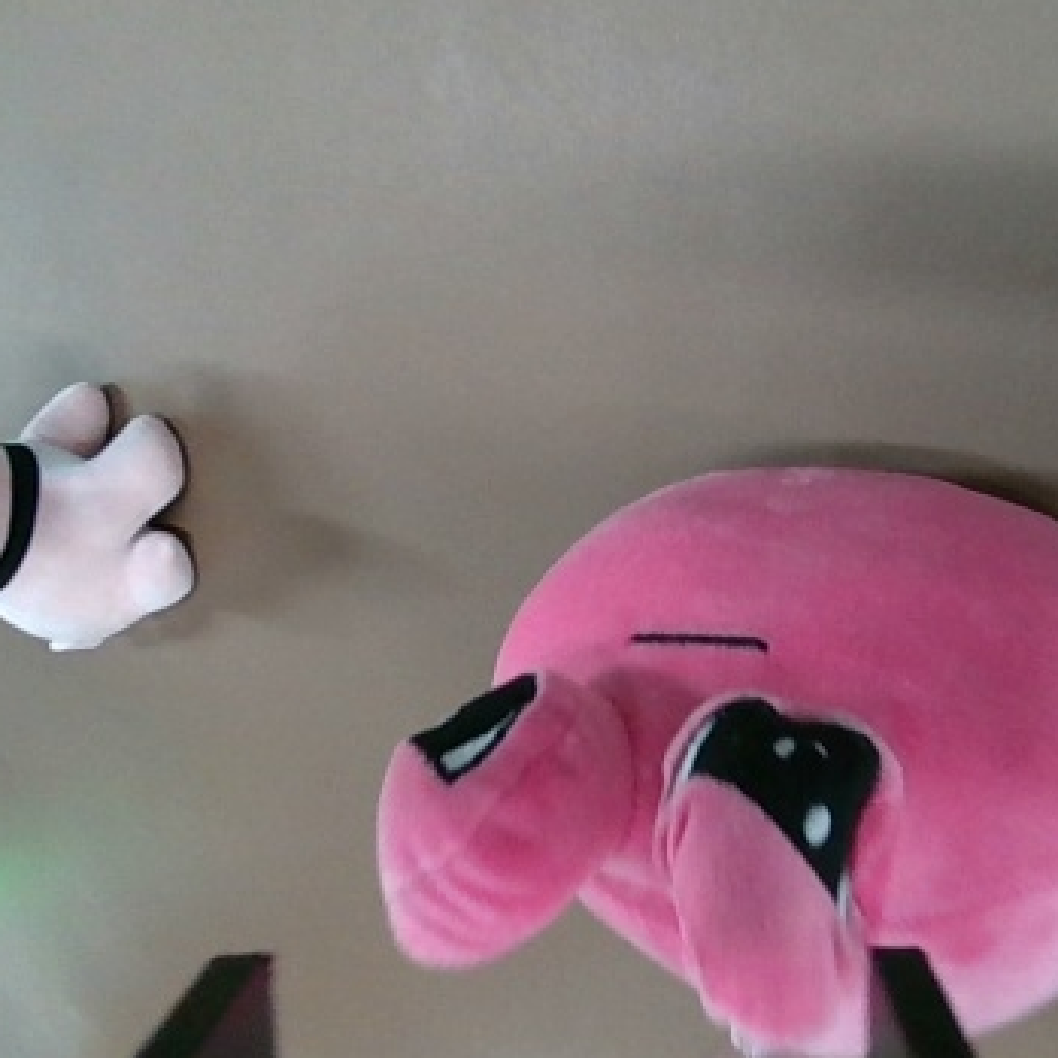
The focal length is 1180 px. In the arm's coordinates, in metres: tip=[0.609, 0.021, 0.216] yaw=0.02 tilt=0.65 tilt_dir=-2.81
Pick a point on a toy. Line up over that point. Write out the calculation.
Toy: at (883, 765)
Where the gripper would land: (748, 830)
Offset right in the image: about 0.011 m
Offset up in the image: about 0.002 m
Image right, in the arm's axes = (cos(yaw), sin(yaw)) = (cos(0.02), sin(0.02)) = (1.000, 0.020)
Image up, in the arm's axes = (-sin(yaw), cos(yaw)) = (-0.020, 1.000)
Move = offset right * image right + offset up * image up = 0.011 * (1.000, 0.020) + 0.002 * (-0.020, 1.000) = (0.011, 0.002) m
Target = tip + move = (0.609, 0.021) + (0.011, 0.002) = (0.620, 0.023) m
Length of the move = sqrt(0.011^2 + 0.002^2) = 0.011 m
Already lined up (within 0.02 m)? 0.011 < 0.02, so yes
